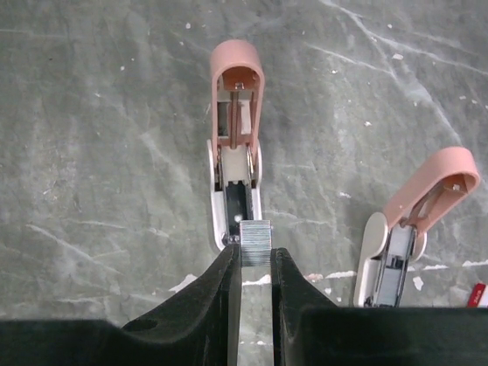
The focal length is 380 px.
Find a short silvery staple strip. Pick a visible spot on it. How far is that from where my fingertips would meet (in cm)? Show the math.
Where the fingertips would meet: at (258, 255), depth ≈ 14.9 cm
Short silvery staple strip: at (254, 242), depth ≈ 15.0 cm
Forward = object depth - fingertip depth = 15.0 - 14.9 = 0.1 cm
Right of the fingertips ≈ -0.1 cm
Down from the fingertips ≈ -0.5 cm
Straight-line distance = √(forward² + right² + down²) = √(0.1² + (-0.1)² + (-0.5)²) = 0.5 cm
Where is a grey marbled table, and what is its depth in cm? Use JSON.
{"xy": [70, 176], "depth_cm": 20.3}
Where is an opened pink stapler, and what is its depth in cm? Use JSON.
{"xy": [236, 122], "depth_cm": 18.5}
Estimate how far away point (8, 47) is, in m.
0.199
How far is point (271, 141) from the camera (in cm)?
22.5
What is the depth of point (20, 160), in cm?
19.9
